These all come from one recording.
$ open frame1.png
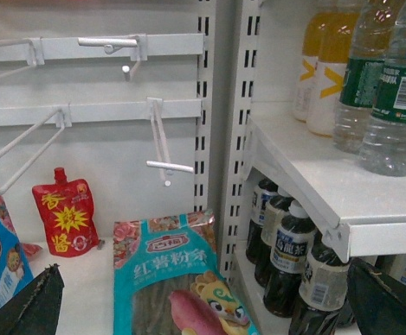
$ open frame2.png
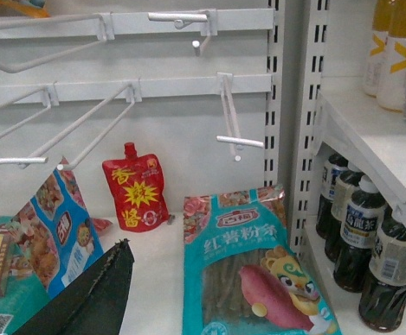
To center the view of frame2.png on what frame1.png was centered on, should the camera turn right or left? right
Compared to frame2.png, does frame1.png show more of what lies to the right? yes
